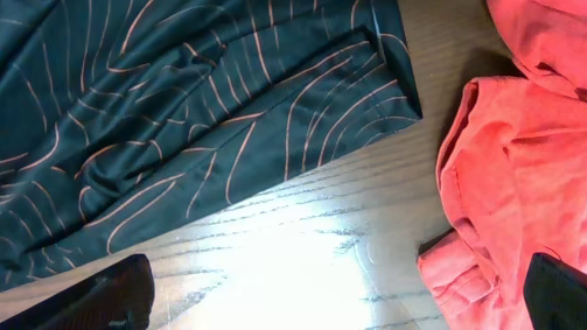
[INFO] tool-frame planar TCP move to the black garment at (188,64): 94 millimetres left, 19 millimetres up.
[INFO] TCP lateral offset to the red garment at (574,170): 153 millimetres right.
[INFO] measured depth of the red garment at (574,170): 242 millimetres.
[INFO] lens-to-black garment at (188,64) distance: 237 millimetres.
